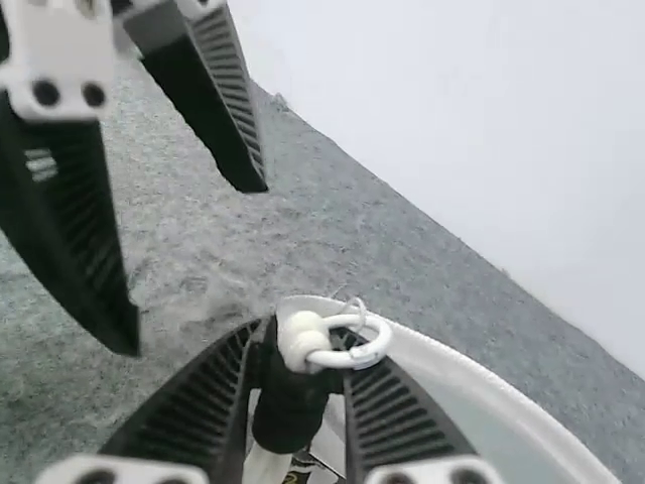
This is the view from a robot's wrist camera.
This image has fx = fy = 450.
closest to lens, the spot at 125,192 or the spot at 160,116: the spot at 125,192
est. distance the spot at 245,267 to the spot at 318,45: 37.5 centimeters
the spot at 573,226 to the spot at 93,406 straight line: 48.5 centimeters
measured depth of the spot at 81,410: 27.4 centimeters
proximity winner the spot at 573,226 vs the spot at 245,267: the spot at 245,267
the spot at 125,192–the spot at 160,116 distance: 15.7 centimeters
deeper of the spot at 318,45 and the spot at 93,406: the spot at 318,45
